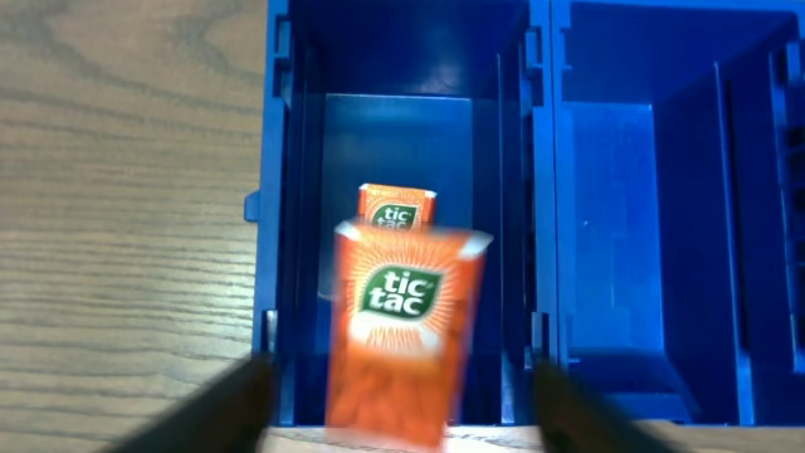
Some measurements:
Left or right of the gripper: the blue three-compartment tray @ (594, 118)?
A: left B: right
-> B
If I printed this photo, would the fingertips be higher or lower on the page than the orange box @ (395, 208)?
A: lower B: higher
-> A
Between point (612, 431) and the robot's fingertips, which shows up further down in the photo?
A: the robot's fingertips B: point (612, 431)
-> B
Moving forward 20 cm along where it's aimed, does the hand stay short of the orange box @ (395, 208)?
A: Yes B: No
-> B
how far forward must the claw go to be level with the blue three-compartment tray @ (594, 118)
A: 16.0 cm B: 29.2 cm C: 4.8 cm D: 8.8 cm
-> A
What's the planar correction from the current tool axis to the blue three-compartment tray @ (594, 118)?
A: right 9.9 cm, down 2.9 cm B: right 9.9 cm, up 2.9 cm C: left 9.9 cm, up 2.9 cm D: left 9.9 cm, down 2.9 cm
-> B
